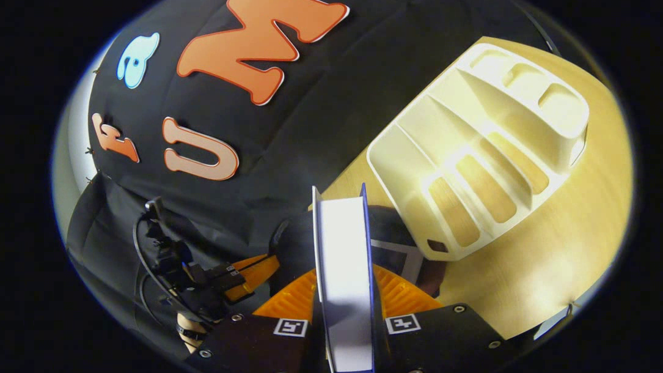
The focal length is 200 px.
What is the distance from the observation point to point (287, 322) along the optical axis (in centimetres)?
7.0

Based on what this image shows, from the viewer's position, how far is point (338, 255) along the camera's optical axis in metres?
0.128

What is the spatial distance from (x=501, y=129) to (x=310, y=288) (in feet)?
1.449

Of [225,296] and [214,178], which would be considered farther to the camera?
[214,178]

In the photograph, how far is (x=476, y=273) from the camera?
224 millimetres

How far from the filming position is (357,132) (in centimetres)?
58.4

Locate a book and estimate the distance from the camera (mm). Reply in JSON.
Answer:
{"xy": [343, 264], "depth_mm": 125}

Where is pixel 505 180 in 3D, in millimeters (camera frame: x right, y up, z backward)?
(306, 11, -245)

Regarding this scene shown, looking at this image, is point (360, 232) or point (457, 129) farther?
point (457, 129)

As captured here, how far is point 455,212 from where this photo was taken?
31.9 cm

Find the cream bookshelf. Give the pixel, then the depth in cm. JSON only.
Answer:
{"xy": [484, 154], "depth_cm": 29.0}

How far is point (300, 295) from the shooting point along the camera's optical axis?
10.7 cm

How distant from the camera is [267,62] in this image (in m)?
0.357

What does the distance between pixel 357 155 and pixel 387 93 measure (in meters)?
0.261

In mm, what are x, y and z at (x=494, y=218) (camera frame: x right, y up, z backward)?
(276, -64, -245)

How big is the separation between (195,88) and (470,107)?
2.070 feet

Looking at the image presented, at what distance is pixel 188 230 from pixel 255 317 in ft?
3.350

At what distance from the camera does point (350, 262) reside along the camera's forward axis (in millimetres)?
125

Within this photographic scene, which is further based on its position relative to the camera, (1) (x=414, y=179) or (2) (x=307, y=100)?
(2) (x=307, y=100)
